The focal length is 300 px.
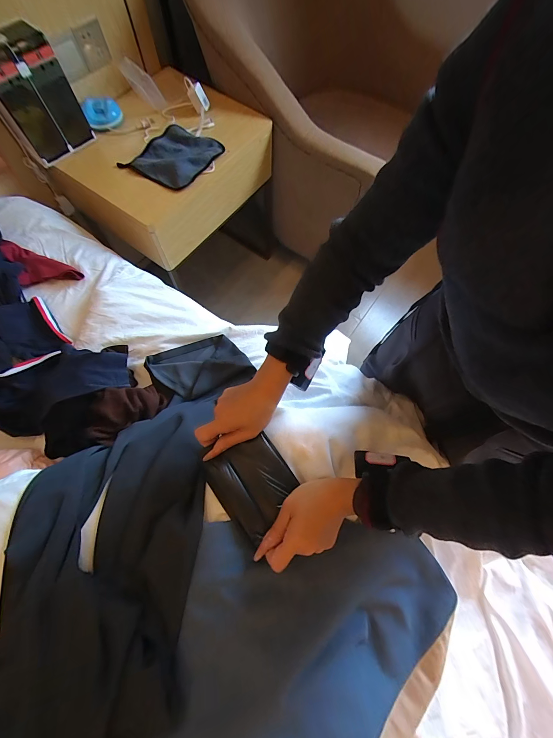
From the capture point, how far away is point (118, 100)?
92.0cm

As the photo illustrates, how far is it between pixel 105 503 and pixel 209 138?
3.185 ft

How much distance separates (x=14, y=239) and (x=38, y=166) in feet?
0.812

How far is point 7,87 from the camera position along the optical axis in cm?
66.2

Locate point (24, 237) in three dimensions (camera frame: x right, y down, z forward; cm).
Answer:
(-67.0, -34.9, 78.4)

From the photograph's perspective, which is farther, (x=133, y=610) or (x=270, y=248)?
(x=270, y=248)

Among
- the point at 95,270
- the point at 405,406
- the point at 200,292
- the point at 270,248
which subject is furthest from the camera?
the point at 270,248

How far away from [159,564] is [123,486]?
125 millimetres

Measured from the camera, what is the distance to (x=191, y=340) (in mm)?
664

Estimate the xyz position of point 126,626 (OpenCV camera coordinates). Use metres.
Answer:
(-0.169, 0.289, 0.333)

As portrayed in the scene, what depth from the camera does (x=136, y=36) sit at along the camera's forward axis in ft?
2.792

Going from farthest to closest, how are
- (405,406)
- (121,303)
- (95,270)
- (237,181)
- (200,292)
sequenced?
(200,292)
(237,181)
(95,270)
(121,303)
(405,406)

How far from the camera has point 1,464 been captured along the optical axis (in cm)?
55.2

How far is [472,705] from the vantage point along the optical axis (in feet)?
1.567

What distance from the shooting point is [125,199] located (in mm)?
761

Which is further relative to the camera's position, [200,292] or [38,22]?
[200,292]

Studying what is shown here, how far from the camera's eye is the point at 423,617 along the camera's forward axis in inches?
16.73

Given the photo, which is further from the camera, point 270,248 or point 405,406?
point 270,248

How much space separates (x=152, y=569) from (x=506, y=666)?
2.019ft

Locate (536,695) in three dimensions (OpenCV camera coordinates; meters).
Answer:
(0.428, 0.536, 0.486)

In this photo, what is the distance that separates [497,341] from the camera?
0.232m

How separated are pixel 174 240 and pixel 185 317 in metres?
0.304

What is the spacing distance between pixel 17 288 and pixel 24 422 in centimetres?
34.4
